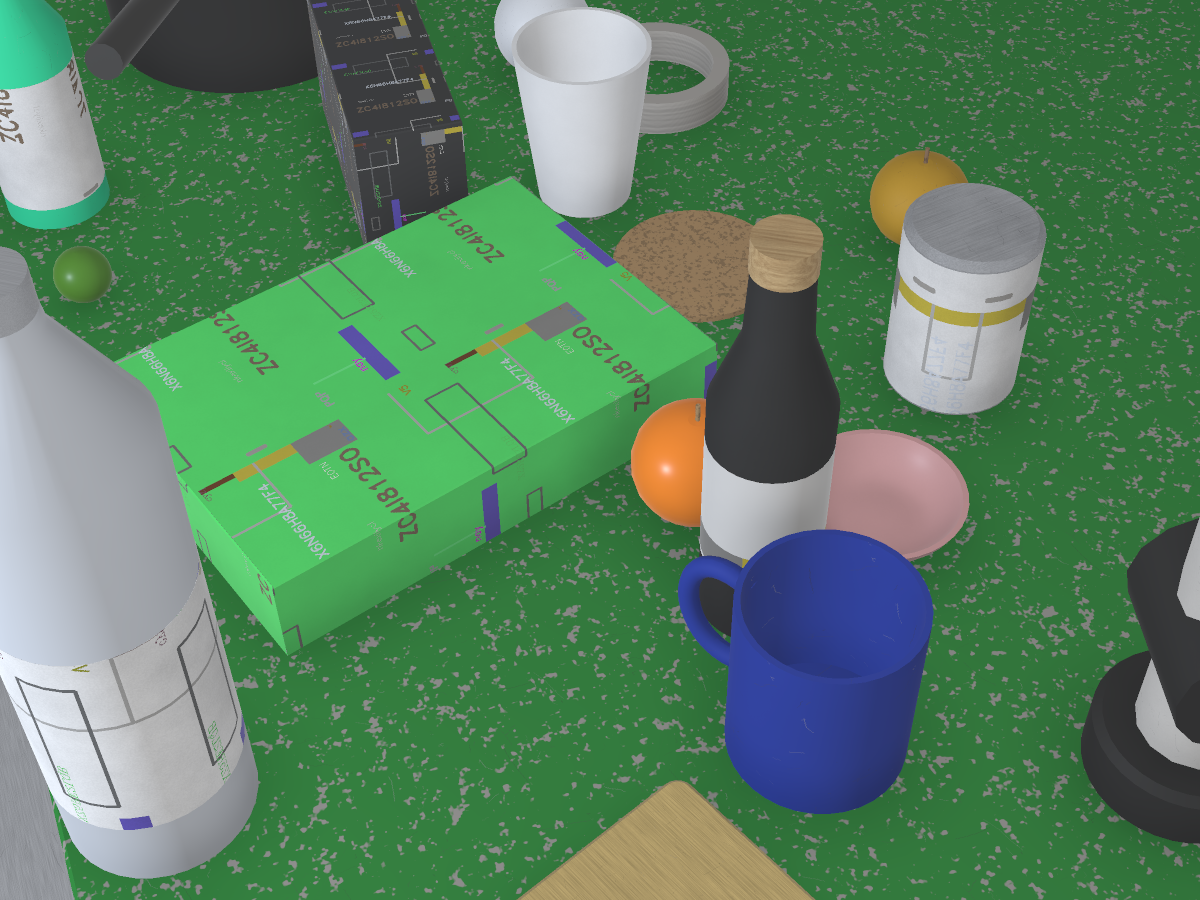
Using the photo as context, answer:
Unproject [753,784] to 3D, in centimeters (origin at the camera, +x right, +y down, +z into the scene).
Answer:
(7.0, 15.3, 79.4)

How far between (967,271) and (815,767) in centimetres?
27.8

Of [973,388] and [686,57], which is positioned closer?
[973,388]

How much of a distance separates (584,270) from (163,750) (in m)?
0.39

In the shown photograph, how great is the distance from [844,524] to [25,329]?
18.14 inches

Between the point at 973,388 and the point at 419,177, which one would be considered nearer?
the point at 973,388

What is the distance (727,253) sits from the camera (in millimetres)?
1059

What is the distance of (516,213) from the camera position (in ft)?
3.32

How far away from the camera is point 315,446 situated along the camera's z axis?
88.1 centimetres

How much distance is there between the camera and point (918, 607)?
760 millimetres

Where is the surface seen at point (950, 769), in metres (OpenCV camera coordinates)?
(0.162, 0.148, 0.804)

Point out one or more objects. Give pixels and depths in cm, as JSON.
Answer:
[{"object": "can", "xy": [962, 297], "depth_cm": 89.9}, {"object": "box", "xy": [410, 403], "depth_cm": 90.2}]

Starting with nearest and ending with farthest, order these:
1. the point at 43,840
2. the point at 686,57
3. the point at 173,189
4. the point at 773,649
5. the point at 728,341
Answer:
the point at 773,649, the point at 728,341, the point at 173,189, the point at 686,57, the point at 43,840

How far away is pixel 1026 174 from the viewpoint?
111.7 centimetres

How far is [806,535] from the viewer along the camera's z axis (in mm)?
774

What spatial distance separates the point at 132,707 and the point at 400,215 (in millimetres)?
431

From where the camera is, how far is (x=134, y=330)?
3.354 ft

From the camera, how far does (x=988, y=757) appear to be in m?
0.81
